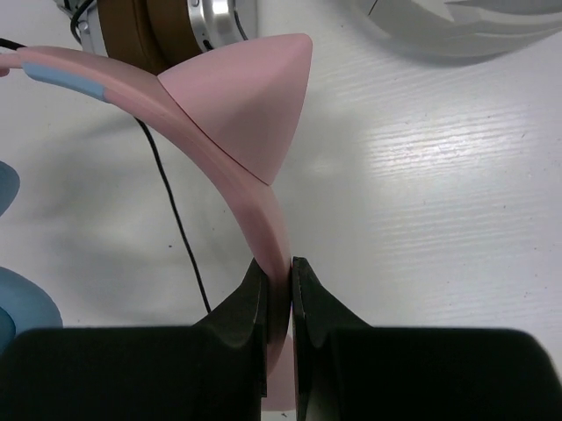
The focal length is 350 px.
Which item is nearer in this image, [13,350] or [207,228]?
[13,350]

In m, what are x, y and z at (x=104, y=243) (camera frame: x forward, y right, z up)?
(0.282, -0.151, -0.024)

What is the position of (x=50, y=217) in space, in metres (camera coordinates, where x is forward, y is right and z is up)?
(0.287, -0.199, -0.003)

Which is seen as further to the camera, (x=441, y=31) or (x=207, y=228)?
(x=207, y=228)

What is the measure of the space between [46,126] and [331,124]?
227mm

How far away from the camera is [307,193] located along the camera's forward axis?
24.8cm

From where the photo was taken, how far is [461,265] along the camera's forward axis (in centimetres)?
23.9

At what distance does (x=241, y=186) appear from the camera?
10.5 centimetres

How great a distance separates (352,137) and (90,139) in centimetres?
20.2

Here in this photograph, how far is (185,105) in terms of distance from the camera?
0.326ft

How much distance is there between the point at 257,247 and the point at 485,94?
19.4 centimetres

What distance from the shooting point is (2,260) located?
30.3 centimetres

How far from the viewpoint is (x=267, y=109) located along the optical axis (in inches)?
4.22

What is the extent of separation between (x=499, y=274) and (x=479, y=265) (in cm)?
1.5

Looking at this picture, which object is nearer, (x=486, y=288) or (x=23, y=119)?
(x=486, y=288)

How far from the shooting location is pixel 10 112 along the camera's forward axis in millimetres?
278

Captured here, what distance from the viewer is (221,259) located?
0.27m

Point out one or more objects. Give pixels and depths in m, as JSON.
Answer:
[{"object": "pink headband", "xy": [238, 149], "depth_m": 0.105}]
